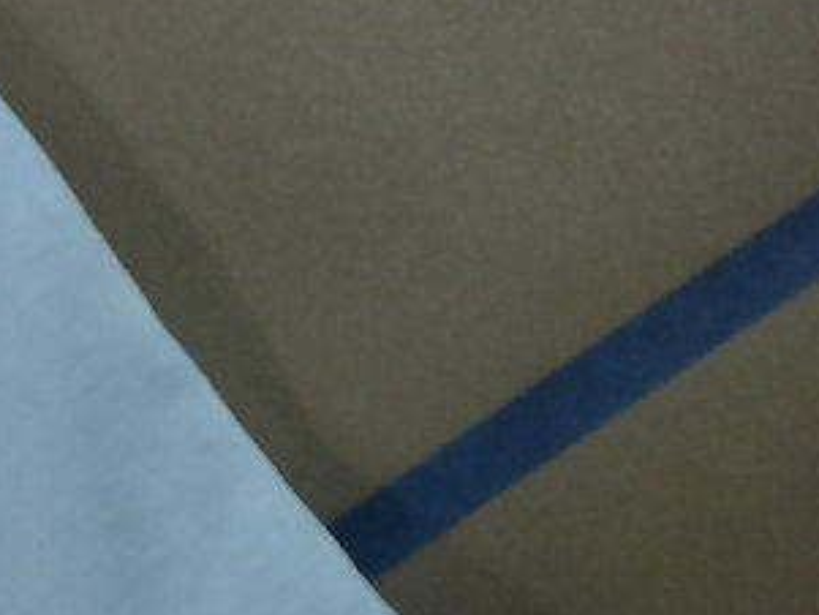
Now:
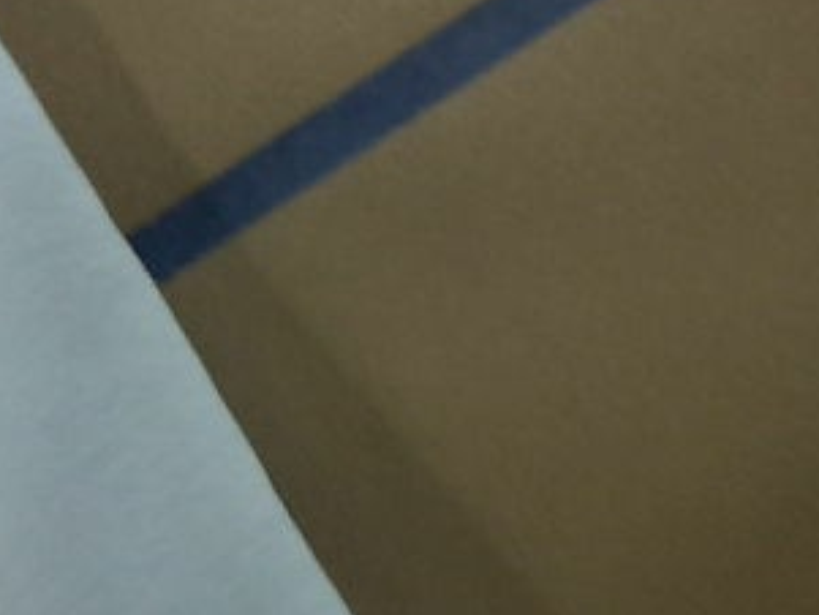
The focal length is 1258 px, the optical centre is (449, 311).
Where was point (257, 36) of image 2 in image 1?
[533, 236]
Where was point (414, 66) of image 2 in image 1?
[716, 269]
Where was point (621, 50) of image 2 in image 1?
out of view
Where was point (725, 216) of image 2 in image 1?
out of view
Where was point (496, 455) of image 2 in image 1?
out of view
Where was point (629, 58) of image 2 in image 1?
out of view
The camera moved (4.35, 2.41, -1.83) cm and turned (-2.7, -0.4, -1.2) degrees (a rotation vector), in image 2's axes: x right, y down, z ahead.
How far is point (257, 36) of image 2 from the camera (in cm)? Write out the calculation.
In image 1: (533, 236)
Lens distortion: small
Without the rotation = (533, 236) rotated by (2.7, 0.4, 1.2) degrees = (544, 178)
Disparity in x = 544 - 257 = 287 px
Pixels from centre = 544 - 449 = 95 px
Depth = (focal length * move right - pixels from centre * move ahead) / disparity = (1258 * 4.35 - 95 * (-1.83)) / 287 = (5472.3 - (-173.85)) / 287 = 5646.15 / 287 = 19.7 cm
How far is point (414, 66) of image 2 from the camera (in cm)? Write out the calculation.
In image 1: (716, 269)
Lens distortion: small
Without the rotation = (716, 269) rotated by (2.7, 0.4, 1.2) degrees = (727, 215)
Disparity in x = 727 - 414 = 313 px
Pixels from centre = 727 - 449 = 278 px
Depth = (focal length * move right - pixels from centre * move ahead) / disparity = (1258 * 4.35 - 278 * (-1.83)) / 313 = (5472.3 - (-508.74)) / 313 = 5981.04 / 313 = 19.1 cm
